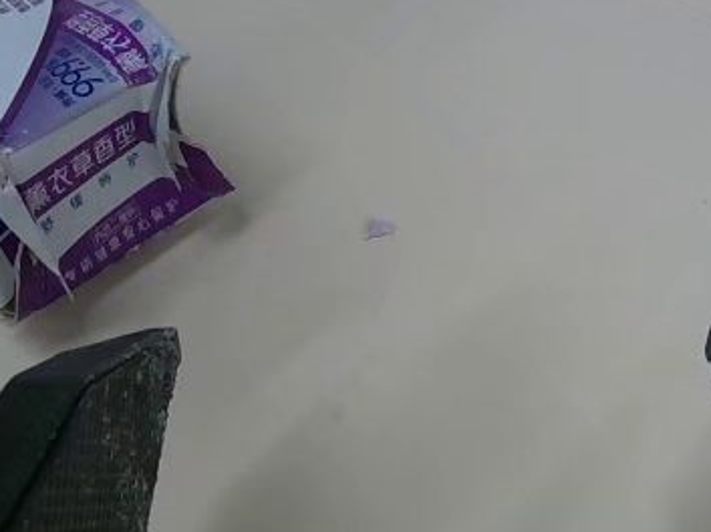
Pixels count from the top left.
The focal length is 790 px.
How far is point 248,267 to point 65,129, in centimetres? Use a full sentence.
The distance from point 248,267 to point 65,129 is 4.7 cm.

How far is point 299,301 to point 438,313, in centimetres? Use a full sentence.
The distance from point 299,301 to point 438,313 is 2.8 cm.

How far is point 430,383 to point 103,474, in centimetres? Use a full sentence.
The distance from point 430,383 to point 103,474 is 7.7 cm.

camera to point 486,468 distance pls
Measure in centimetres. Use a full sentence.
In this image, the depth of point 486,468 is roughly 13.2 cm.

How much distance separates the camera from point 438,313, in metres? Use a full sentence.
Relative to the camera, point 438,313 sits at a depth of 0.155 m.

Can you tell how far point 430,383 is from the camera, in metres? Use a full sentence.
Point 430,383 lies at roughly 0.144 m from the camera.

